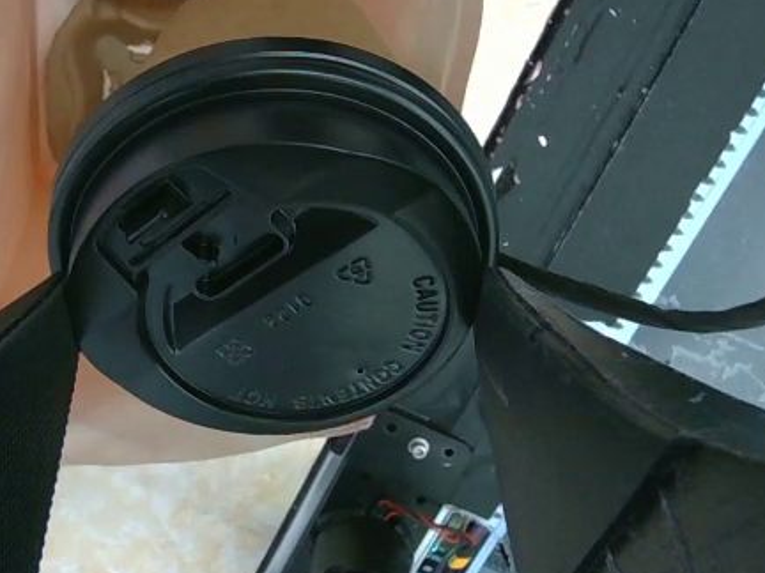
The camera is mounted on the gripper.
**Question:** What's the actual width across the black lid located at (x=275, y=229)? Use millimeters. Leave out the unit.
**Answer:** 81

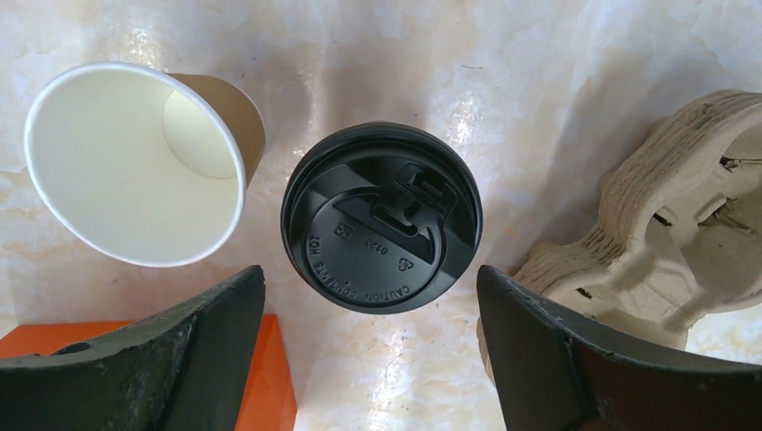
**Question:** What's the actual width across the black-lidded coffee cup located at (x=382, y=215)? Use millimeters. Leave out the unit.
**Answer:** 84

